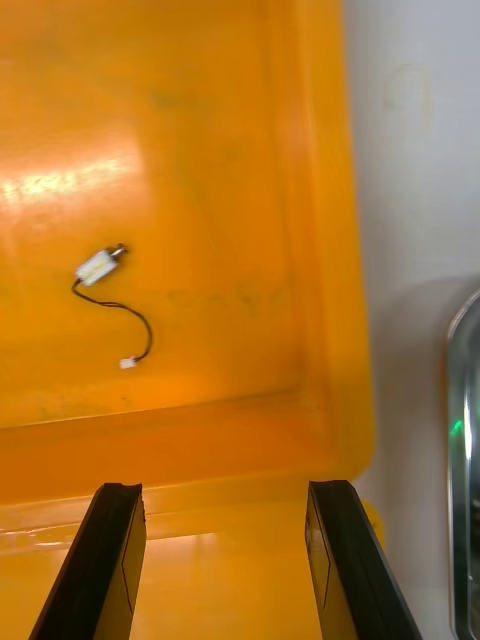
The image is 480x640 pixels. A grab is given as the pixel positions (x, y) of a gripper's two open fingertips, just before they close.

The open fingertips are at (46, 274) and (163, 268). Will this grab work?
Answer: Yes

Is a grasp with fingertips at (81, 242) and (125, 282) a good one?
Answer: Yes

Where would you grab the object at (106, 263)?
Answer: [[85, 237], [123, 288]]

